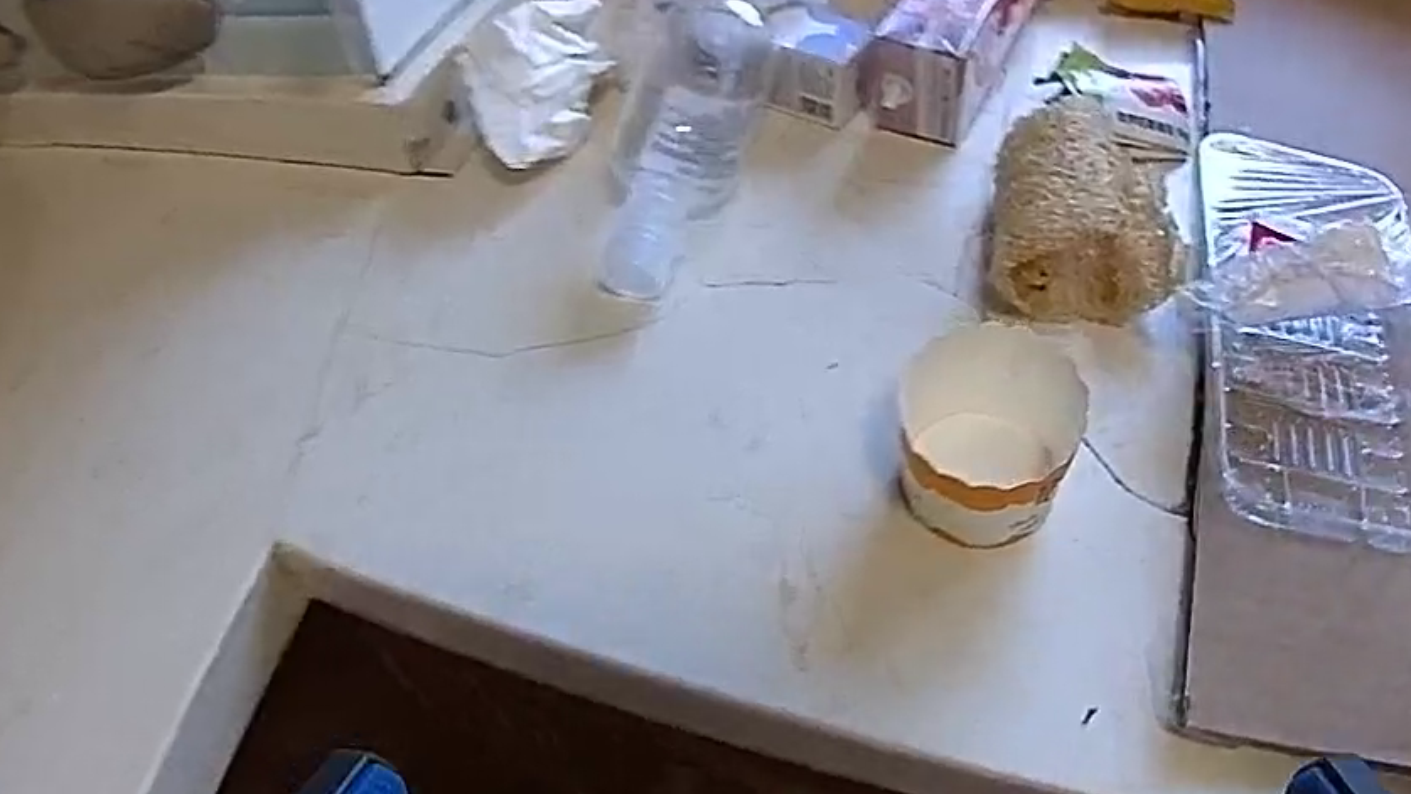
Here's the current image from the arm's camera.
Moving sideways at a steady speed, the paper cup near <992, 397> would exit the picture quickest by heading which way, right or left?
right
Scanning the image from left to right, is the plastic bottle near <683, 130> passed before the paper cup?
yes
